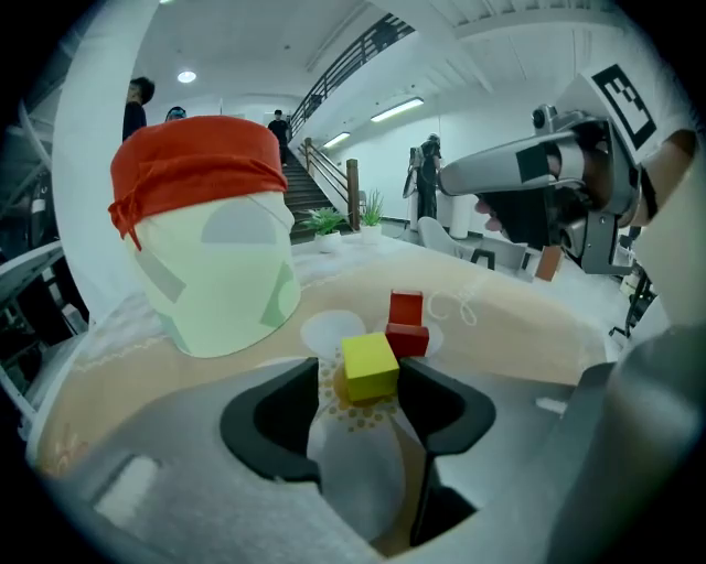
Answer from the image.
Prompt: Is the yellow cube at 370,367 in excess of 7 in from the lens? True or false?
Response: false

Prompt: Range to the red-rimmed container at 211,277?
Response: 3.9 in

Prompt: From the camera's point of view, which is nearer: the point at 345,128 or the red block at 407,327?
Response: the red block at 407,327

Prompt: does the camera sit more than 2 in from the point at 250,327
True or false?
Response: true

